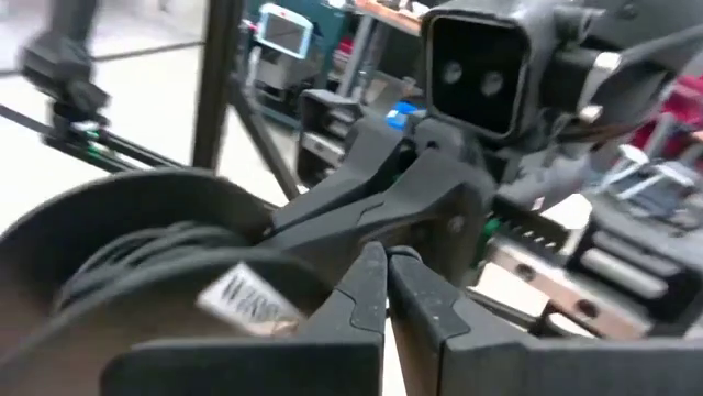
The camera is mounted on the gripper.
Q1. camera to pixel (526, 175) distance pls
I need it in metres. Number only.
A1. 0.133

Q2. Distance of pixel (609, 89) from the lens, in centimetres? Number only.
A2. 13.4

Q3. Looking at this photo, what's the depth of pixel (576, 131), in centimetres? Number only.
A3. 14.3

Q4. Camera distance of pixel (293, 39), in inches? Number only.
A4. 81.8

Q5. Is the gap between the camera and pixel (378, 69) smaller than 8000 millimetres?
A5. Yes.

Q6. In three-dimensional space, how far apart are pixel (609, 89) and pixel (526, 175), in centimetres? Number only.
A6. 4.6

